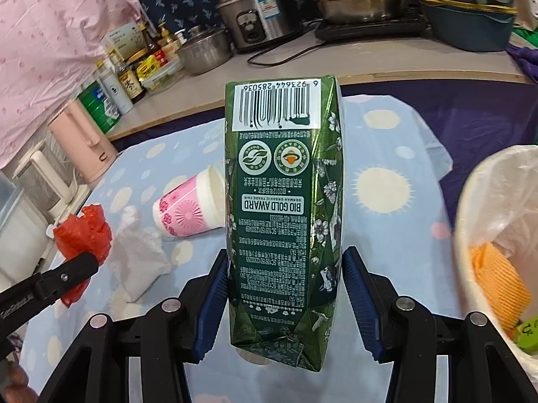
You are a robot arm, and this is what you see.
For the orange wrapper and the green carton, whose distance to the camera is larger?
The orange wrapper.

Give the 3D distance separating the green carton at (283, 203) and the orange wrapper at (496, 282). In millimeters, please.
About 331 millimetres.

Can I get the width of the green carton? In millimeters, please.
About 42 millimetres.

